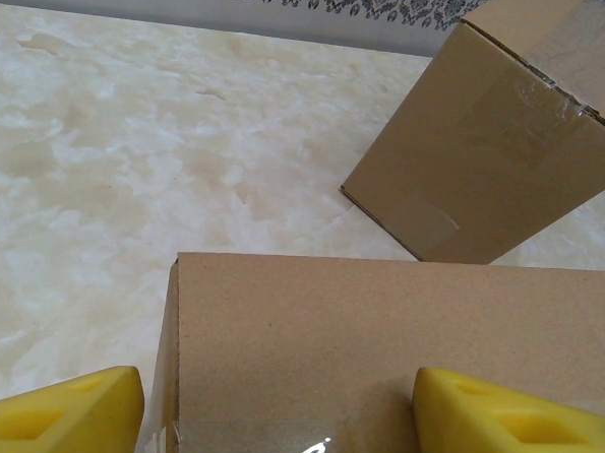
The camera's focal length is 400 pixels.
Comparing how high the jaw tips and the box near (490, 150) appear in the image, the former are lower.
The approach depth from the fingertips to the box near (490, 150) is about 19.4 cm.
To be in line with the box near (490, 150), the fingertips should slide 14.1 cm to the right.
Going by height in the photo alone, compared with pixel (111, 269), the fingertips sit lower.
